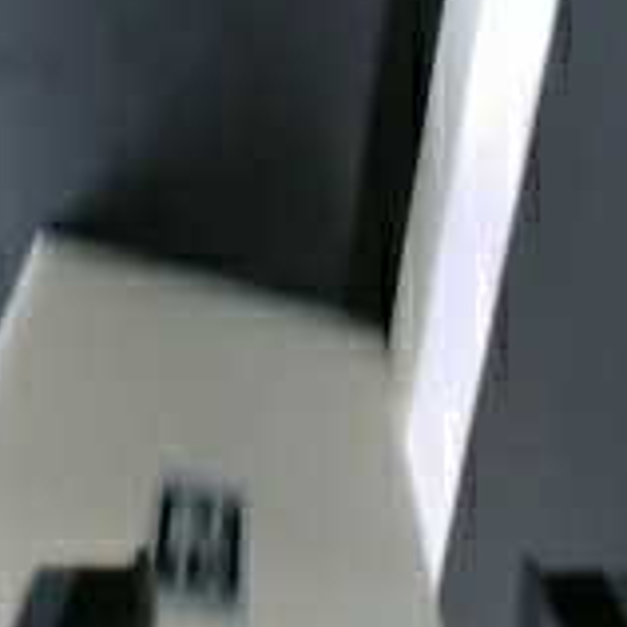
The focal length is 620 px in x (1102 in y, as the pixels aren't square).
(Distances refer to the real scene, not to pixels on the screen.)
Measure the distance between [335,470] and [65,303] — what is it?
0.086m

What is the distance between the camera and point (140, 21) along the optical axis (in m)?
0.191

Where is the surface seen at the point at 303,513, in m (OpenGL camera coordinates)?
(-0.003, -0.029, -0.161)

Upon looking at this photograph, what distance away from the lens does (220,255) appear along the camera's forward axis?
0.214m

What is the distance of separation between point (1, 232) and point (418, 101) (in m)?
0.140

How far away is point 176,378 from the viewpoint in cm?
18.0

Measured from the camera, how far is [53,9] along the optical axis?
188mm

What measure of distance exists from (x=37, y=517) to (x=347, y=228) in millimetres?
114

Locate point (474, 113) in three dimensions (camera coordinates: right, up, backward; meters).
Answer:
(0.045, 0.032, -0.178)

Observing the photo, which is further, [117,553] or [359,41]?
[359,41]

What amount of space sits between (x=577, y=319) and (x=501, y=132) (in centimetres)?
7.5

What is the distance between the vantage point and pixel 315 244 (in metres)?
0.216

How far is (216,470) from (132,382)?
0.031 m

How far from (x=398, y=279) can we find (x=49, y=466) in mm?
122

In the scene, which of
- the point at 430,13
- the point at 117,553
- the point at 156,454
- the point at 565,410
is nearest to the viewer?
the point at 117,553

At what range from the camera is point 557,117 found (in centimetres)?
21.2

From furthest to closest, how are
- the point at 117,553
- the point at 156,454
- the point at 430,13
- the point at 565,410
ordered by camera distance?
1. the point at 565,410
2. the point at 430,13
3. the point at 156,454
4. the point at 117,553

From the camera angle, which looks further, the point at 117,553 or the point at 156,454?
the point at 156,454

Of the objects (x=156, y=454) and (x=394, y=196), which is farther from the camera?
(x=394, y=196)

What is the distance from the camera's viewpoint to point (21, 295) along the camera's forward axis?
0.185 metres

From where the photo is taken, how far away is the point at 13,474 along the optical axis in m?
0.144

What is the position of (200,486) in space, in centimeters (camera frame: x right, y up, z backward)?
(-2.9, -2.5, -15.8)

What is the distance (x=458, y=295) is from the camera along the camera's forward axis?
0.191 meters
